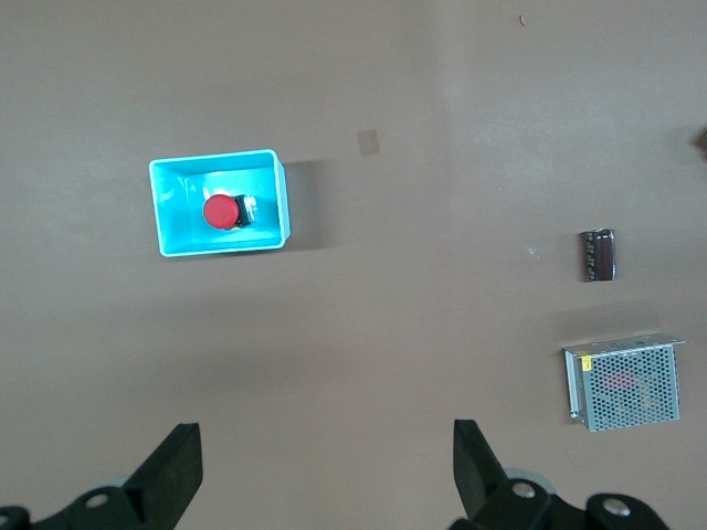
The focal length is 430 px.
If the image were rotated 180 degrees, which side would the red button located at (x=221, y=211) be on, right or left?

Right

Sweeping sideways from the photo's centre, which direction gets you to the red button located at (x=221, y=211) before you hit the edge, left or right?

Left

